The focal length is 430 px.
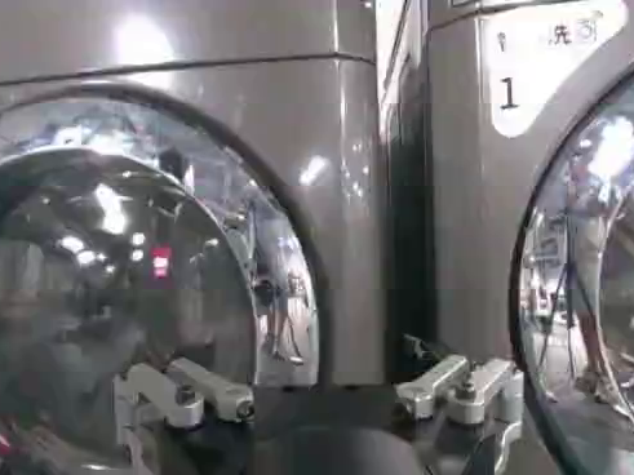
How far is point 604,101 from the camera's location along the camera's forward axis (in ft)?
1.53

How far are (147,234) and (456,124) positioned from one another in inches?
15.23

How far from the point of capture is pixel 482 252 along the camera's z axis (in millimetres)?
466

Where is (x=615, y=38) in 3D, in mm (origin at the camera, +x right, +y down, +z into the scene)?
(305, -204, 456)

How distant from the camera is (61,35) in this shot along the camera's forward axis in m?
0.53

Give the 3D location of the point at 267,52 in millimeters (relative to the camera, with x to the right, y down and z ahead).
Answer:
(-59, -218, 506)

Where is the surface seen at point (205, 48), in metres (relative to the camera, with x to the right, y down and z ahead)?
(-0.134, -0.228, 0.511)

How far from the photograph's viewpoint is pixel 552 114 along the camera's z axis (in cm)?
46.0

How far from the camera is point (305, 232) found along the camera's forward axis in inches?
19.40

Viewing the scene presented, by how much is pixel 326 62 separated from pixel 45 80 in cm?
35.8

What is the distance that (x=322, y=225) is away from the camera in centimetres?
49.3

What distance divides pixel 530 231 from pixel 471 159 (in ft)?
0.32

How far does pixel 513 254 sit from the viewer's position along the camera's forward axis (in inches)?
18.18

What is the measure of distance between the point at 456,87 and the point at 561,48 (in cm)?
10.8

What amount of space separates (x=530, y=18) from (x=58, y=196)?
0.59 meters

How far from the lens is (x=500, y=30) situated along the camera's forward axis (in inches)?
18.13

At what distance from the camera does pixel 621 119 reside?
46.5cm

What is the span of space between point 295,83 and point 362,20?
0.12 metres
